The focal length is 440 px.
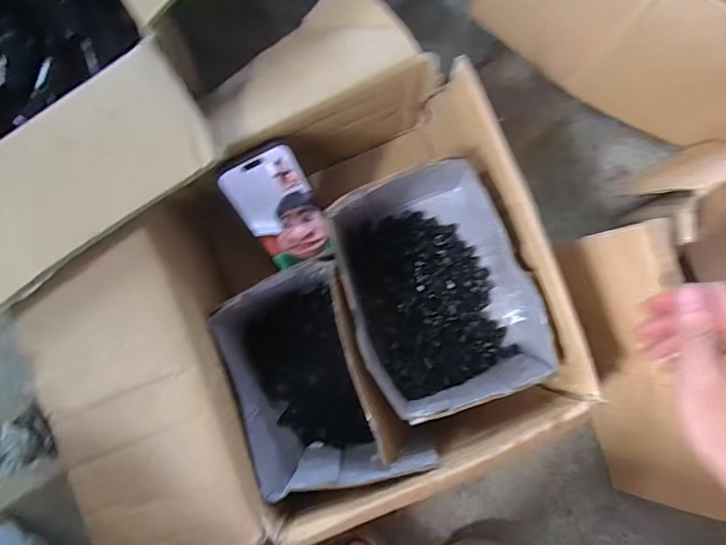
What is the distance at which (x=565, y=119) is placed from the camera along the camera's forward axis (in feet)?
1.658

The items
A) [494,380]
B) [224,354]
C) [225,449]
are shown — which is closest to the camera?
[225,449]

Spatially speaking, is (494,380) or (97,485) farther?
(494,380)

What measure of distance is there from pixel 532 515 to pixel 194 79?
1.928ft

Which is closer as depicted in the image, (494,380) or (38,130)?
(38,130)

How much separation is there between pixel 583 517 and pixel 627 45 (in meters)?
0.489

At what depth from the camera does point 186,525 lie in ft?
1.166

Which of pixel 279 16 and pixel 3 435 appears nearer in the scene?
pixel 3 435

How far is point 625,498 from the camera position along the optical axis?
1.559ft

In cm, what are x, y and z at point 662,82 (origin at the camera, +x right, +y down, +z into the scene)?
(30.1, -19.1, 44.6)

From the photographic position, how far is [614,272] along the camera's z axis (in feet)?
1.275

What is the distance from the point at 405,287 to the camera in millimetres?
462

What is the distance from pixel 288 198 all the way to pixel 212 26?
0.229 metres

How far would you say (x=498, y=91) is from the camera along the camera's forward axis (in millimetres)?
506

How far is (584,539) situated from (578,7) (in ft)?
1.800

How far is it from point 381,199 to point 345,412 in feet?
0.764

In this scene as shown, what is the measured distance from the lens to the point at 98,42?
1.528ft

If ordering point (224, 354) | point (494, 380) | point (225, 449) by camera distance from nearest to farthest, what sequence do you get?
1. point (225, 449)
2. point (224, 354)
3. point (494, 380)

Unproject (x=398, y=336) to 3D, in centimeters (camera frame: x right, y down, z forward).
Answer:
(3.5, 6.5, 44.9)

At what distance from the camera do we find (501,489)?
48.0 cm

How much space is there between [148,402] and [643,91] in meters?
0.563

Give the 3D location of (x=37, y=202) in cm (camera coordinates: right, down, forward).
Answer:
(-30.4, -6.6, 41.5)

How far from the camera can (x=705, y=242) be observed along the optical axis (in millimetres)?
407
